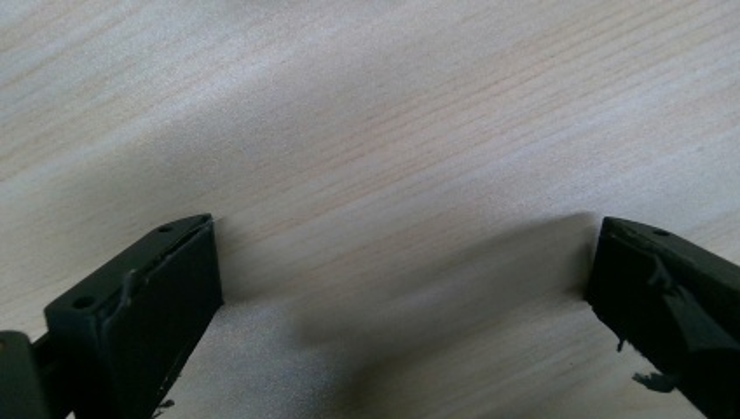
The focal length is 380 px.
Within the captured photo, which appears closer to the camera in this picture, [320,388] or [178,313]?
[178,313]

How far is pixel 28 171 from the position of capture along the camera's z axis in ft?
0.307

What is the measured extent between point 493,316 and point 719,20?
0.088 m

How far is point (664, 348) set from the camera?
65 mm

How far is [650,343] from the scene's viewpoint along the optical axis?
0.069 meters

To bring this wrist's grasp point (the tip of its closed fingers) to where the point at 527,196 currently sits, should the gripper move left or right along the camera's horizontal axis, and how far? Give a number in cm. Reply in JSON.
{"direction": "right", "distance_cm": 3.0}

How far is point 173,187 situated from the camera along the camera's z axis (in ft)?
0.309

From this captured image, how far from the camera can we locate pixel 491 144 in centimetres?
9.2

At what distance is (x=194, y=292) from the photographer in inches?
3.03

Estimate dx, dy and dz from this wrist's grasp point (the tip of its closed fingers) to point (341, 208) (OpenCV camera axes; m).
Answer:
(-0.017, -0.008, -0.019)

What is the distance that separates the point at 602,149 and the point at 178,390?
4.97 inches

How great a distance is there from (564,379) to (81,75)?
0.144 metres

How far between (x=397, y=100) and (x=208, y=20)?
4.8cm

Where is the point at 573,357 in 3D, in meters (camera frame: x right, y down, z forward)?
(0.054, 0.039, 0.100)

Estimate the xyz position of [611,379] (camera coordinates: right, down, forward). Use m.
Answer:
(0.065, 0.045, 0.100)

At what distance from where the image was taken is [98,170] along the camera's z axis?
0.306 feet

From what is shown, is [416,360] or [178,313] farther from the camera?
[416,360]

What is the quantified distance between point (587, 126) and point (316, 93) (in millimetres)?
66

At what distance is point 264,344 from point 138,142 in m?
0.060

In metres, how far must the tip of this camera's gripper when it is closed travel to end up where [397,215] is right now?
0.020

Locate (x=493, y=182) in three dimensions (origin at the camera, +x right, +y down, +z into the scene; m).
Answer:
(0.030, -0.007, 0.094)

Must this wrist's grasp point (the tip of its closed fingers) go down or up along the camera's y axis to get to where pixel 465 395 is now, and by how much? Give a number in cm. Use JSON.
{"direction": "down", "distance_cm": 4.2}

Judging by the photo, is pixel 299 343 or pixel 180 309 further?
pixel 299 343

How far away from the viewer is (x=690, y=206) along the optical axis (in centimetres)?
9.4

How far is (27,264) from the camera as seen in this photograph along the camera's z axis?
3.81 inches
